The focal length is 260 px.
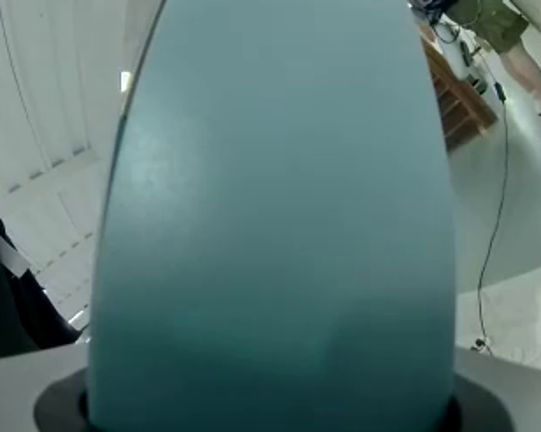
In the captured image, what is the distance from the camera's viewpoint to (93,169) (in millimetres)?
2613

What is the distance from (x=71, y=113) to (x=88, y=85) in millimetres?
314

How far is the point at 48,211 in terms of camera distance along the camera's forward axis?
2.525 meters

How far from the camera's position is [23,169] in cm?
184.5

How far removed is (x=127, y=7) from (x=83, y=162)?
5.436 ft

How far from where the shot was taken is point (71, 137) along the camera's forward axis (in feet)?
6.815

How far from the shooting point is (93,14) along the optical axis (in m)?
1.291

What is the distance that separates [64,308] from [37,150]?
350.4 cm

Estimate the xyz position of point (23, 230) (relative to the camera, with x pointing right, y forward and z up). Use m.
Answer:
(-2.871, 2.387, -0.226)

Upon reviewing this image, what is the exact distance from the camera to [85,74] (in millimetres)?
1657

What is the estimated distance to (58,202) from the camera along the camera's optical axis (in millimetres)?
2567

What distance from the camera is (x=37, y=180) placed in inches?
82.17

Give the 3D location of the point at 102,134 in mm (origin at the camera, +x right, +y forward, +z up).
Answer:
(-1744, 2370, 834)

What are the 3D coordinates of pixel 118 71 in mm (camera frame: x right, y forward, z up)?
(-1309, 1879, 1241)

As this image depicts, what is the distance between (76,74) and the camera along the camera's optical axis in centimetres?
160.4
